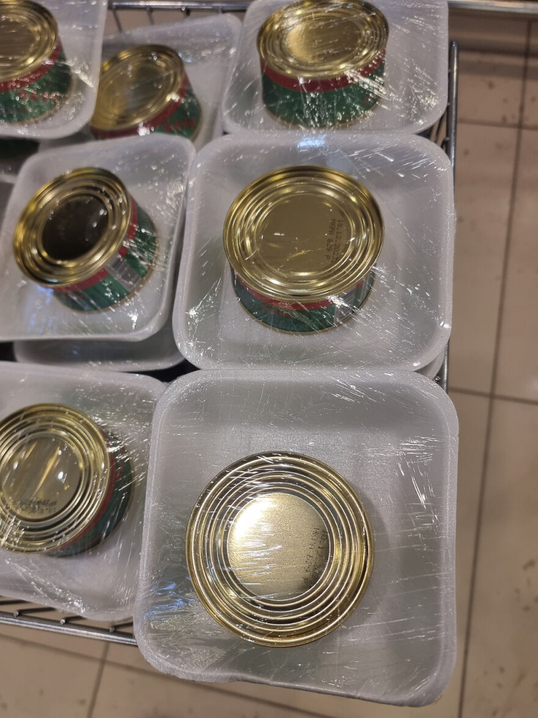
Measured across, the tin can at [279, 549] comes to 8 centimetres.
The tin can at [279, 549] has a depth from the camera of 35 centimetres.
